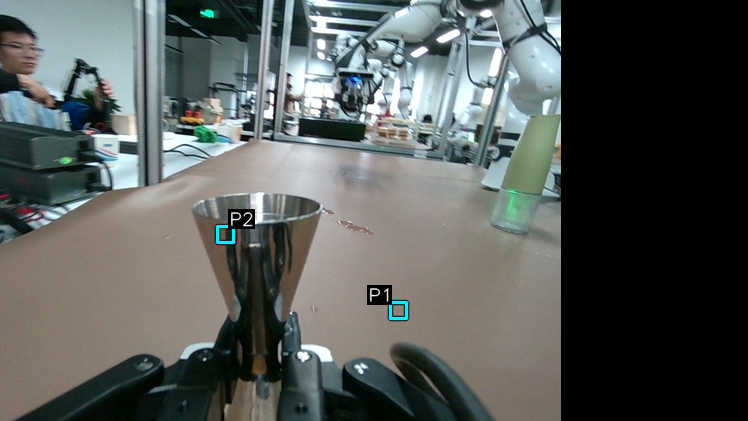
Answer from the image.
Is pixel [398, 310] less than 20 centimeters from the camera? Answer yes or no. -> no
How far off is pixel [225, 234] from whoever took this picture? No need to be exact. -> 10 centimeters
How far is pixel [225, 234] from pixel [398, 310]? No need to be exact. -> 33 centimeters
